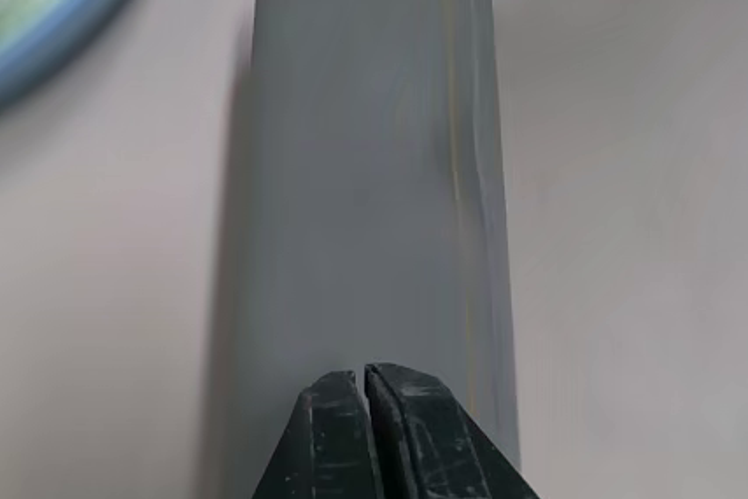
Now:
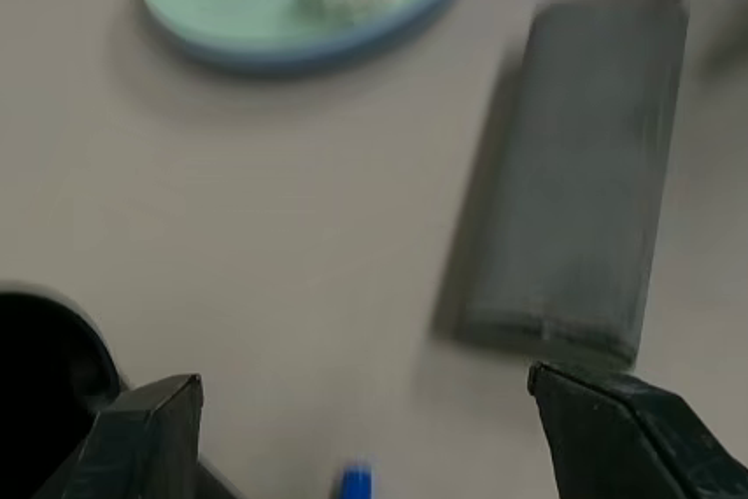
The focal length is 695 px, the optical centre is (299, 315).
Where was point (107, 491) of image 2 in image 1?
on the gripper
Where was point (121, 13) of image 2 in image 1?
out of view
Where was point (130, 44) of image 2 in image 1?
out of view
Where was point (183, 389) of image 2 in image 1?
on the gripper
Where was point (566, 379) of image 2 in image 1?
on the gripper
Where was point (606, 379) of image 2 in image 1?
on the gripper
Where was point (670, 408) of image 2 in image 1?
on the gripper
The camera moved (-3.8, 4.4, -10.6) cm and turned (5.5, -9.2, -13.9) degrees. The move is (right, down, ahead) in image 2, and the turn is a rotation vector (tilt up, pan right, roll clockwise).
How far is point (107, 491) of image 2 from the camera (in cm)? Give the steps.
In image 1: it moves with the camera, so can't triangulate
Depth by eye ≈ 6.7 cm
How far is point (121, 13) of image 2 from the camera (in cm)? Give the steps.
In image 1: out of view, so can't triangulate
Depth by eye ≈ 38.0 cm
